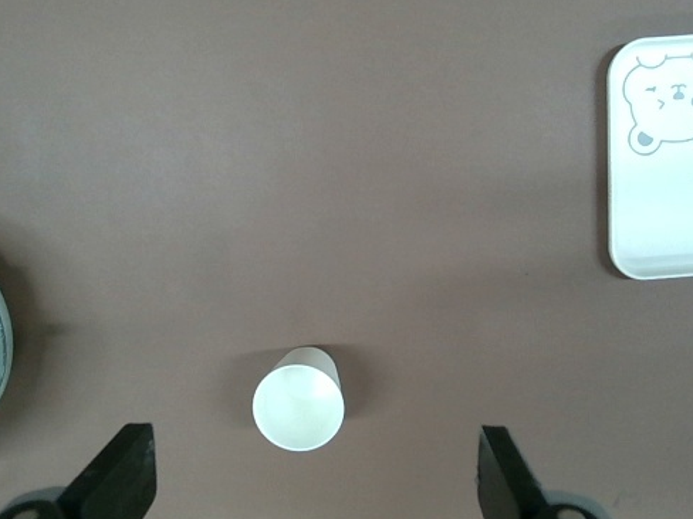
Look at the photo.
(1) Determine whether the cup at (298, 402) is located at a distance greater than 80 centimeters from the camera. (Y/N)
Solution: N.
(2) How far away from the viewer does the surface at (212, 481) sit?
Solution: 56.9 centimeters, roughly.
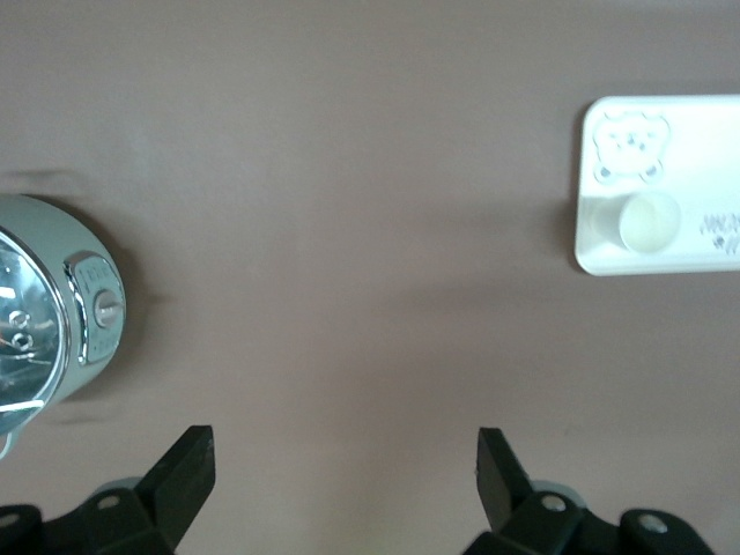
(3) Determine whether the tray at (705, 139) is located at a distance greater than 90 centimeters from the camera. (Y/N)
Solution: N.
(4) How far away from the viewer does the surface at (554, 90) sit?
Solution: 55.1 centimeters, roughly.
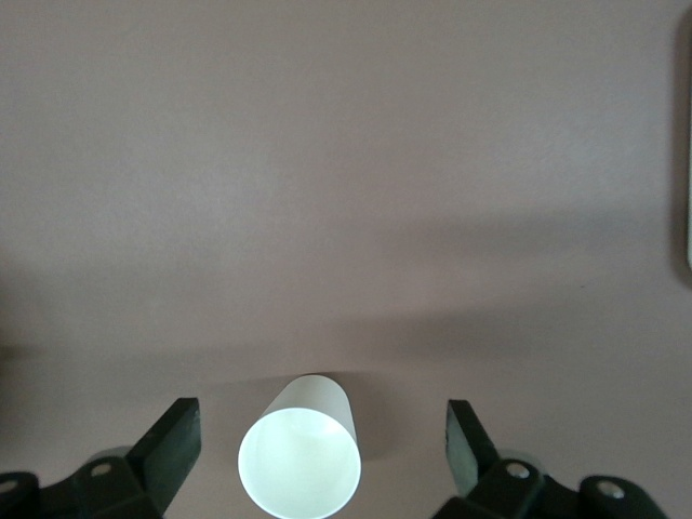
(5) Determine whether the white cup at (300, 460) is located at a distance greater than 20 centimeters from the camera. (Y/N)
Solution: Y.
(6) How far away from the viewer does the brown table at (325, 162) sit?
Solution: 31.9 centimeters, roughly.
